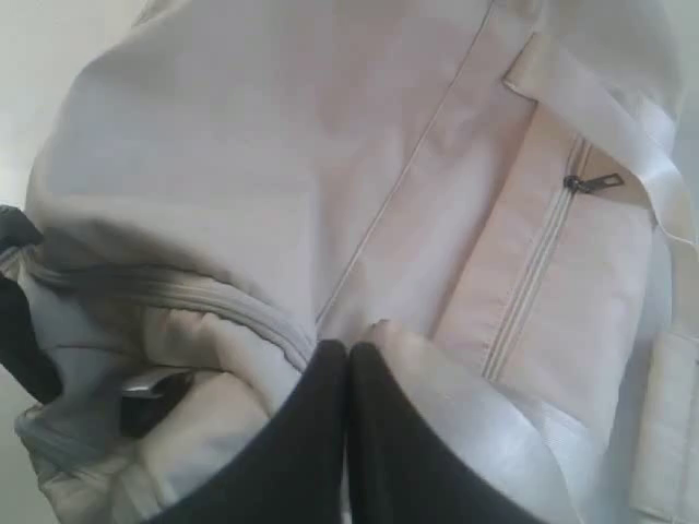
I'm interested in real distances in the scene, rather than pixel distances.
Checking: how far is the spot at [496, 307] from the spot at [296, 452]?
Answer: 21.4 cm
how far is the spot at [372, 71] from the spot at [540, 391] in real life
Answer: 20.0 cm
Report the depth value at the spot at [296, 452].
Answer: 7.4 cm
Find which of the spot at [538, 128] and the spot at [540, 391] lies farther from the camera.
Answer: the spot at [538, 128]
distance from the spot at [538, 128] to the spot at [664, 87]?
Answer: 9.6 cm
